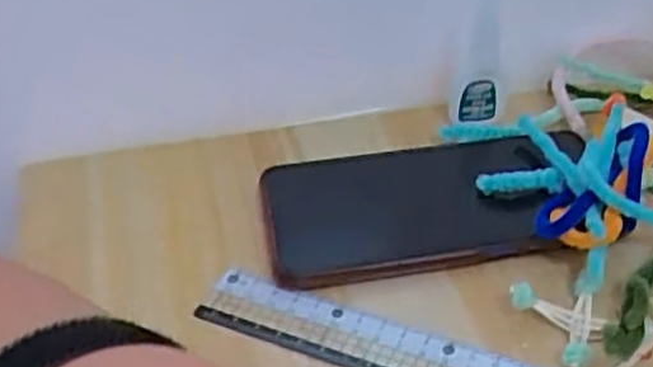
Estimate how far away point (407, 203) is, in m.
0.39
